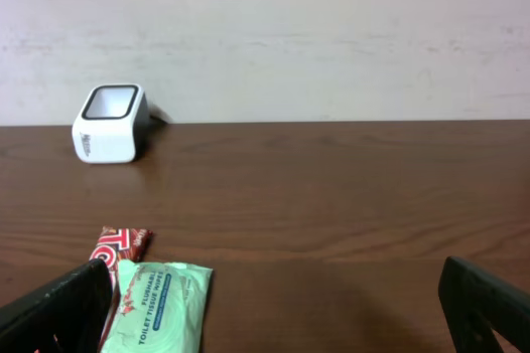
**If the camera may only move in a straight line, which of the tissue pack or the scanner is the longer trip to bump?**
the scanner

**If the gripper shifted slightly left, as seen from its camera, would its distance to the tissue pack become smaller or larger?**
smaller

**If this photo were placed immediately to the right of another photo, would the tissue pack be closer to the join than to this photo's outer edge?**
yes

